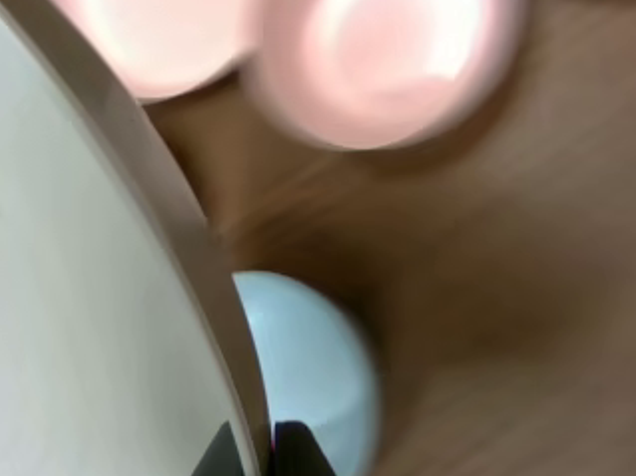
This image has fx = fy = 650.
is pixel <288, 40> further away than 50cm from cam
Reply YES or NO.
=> NO
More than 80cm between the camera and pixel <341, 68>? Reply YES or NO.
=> NO
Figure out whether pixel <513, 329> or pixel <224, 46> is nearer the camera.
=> Pixel <513, 329>
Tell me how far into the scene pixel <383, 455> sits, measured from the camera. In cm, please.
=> 33.2cm
